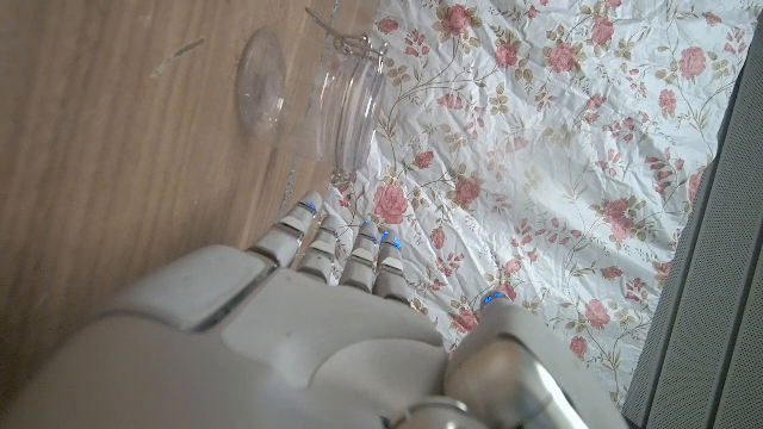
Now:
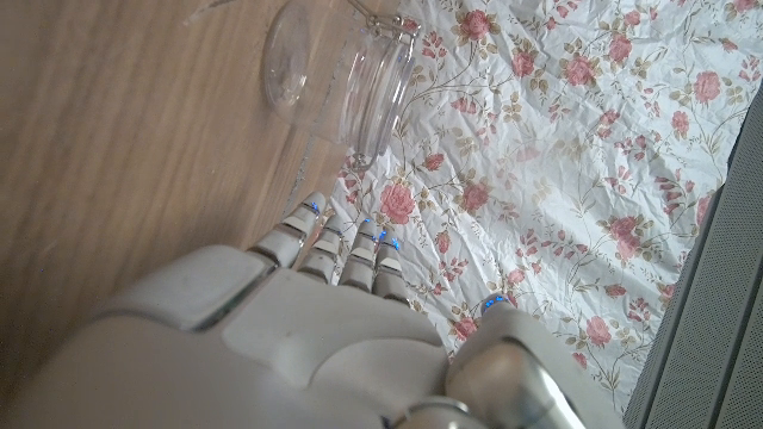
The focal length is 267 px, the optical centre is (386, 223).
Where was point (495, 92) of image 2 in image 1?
[480, 85]
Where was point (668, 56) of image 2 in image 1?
[651, 35]
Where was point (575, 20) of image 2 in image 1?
[556, 7]
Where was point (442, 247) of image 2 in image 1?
[438, 243]
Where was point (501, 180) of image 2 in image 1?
[492, 172]
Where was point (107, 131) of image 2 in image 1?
[86, 187]
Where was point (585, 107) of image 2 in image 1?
[571, 93]
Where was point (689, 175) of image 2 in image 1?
[679, 153]
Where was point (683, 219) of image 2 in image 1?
[675, 197]
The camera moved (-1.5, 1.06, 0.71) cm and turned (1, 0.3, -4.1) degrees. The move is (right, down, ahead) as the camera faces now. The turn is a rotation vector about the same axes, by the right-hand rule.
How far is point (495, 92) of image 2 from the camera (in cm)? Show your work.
Same point in image 1: (480, 85)
Lens distortion: small, but non-square pixels can throw off triangulation
Estimated depth ~ 57.5 cm
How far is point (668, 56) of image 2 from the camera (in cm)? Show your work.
Same point in image 1: (651, 35)
Lens distortion: small, but non-square pixels can throw off triangulation
Estimated depth ~ 58.2 cm
